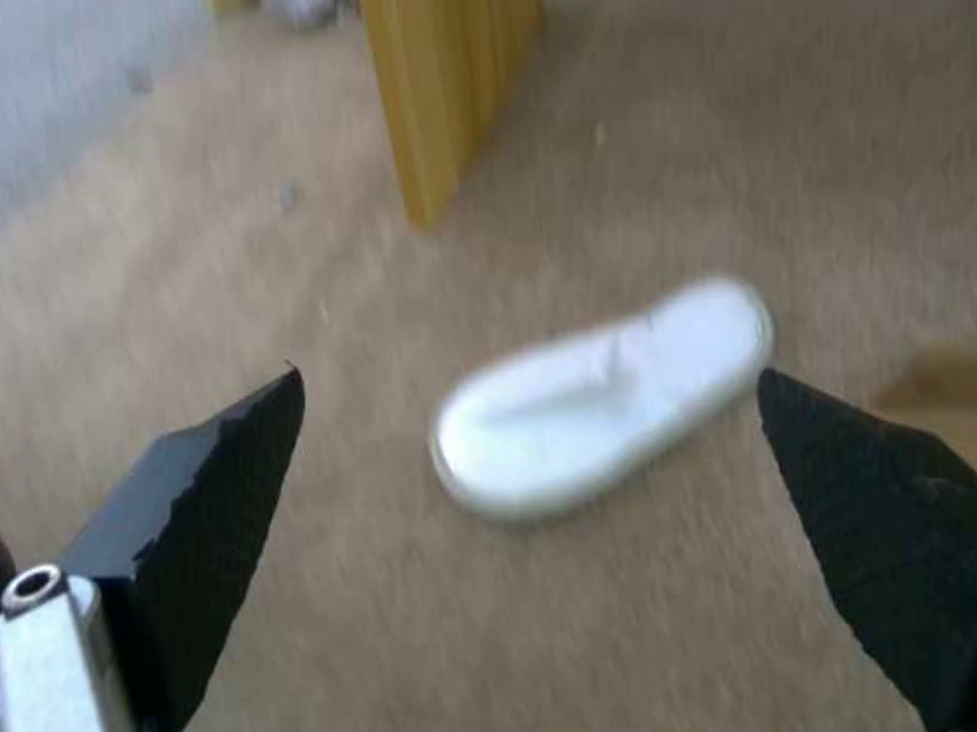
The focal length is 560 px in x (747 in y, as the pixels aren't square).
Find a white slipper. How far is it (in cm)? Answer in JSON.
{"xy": [550, 425], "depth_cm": 38.4}
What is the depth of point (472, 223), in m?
0.557
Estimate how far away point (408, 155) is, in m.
0.520
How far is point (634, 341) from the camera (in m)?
0.411
